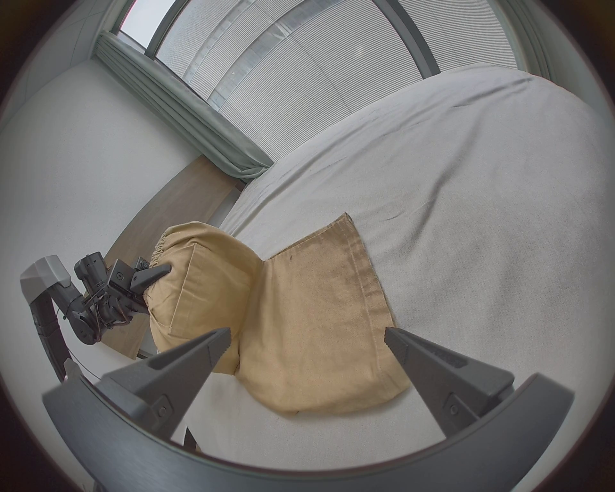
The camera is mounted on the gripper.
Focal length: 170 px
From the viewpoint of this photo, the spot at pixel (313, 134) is 107 cm away.
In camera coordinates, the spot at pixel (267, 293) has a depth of 30 cm.
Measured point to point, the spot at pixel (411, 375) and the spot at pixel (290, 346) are 18 cm apart.
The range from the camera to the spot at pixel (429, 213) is 18 cm.
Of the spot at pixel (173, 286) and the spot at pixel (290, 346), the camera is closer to the spot at pixel (173, 286).
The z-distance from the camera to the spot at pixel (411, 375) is 6 cm.
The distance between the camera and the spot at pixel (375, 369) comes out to 13 cm.
